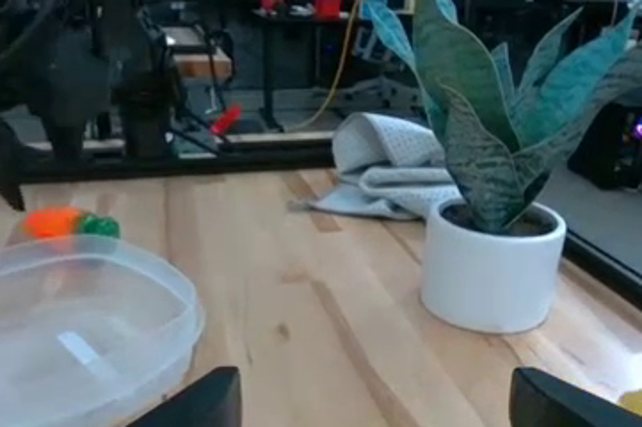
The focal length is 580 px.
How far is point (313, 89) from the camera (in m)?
4.694
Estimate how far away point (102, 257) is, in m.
0.408
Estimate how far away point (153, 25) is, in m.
0.624
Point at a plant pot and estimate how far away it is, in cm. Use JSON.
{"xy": [488, 271], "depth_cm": 39.6}
